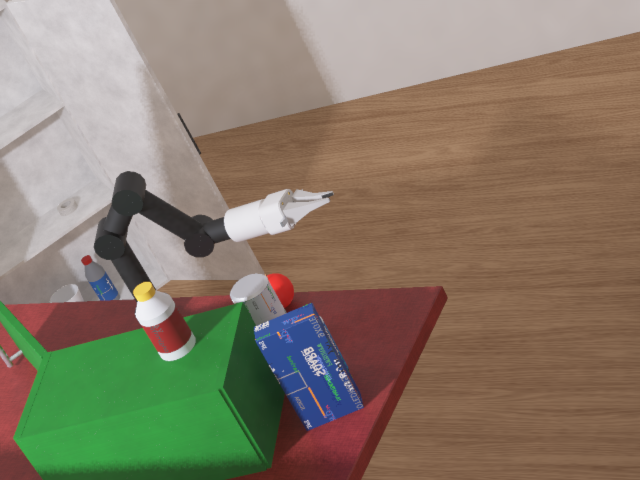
**Give me the range from the camera to the bottle at (163, 322).**
7.7 feet

**i need the depth for the box at (308, 366)**
7.7 feet

**Now find how far the box at (308, 366) is from the bottle at (163, 322).**
0.7 feet

**I'm trying to figure out how much farther back pixel (94, 233) is than pixel (137, 393). Any idea?**
7.4 feet

**Estimate depth: pixel (104, 465).**
7.9 feet

**How much distance separates the camera from pixel (288, 163)?**
16.0 feet

**Find the depth of pixel (298, 117).**
16.6 feet

**7 feet: is pixel (509, 165) farther than that from the camera? Reply YES or NO.**
YES

